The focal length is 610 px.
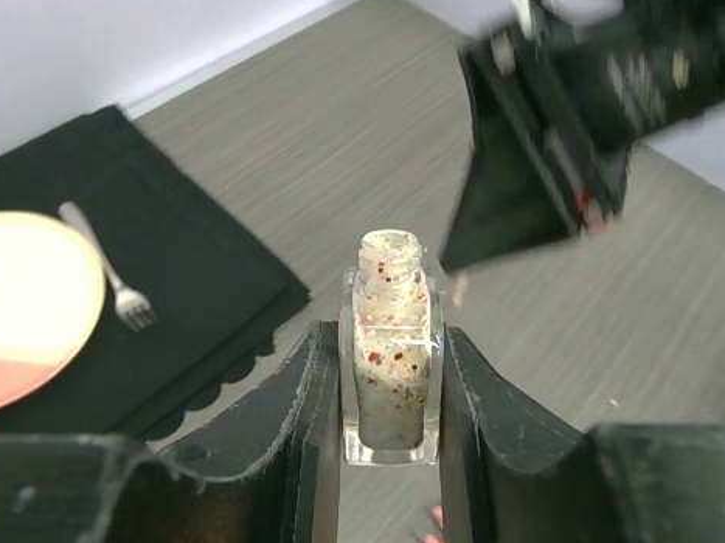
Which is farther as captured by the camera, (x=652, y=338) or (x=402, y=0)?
(x=402, y=0)

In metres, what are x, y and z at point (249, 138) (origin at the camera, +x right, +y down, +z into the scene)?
(-0.131, -0.154, 0.716)

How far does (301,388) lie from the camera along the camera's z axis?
103 mm

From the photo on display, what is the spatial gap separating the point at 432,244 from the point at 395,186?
88 millimetres

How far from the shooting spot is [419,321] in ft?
0.384

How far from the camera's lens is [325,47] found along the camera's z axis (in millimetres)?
827

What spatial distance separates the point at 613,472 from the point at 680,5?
0.769ft

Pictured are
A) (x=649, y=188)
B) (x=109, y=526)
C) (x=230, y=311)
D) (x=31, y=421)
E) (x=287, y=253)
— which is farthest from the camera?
(x=649, y=188)

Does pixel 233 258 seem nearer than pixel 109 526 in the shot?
No

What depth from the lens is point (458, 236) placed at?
0.304 meters

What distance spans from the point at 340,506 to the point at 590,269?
35.9cm

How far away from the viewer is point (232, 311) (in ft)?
1.890

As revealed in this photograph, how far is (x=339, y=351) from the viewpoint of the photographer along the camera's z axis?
0.415ft

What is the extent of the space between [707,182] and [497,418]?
77.7 centimetres

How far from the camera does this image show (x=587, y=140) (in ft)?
0.776

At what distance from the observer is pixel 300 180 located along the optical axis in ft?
2.249

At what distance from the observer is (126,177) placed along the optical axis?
0.660 metres

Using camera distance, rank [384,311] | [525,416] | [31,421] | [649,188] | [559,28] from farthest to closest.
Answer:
[649,188] > [31,421] > [559,28] > [384,311] > [525,416]

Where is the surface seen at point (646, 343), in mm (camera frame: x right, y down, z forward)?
(286, 73, 595)

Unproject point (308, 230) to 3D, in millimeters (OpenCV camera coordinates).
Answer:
(-56, -43, 646)

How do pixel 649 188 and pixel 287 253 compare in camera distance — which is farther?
pixel 649 188
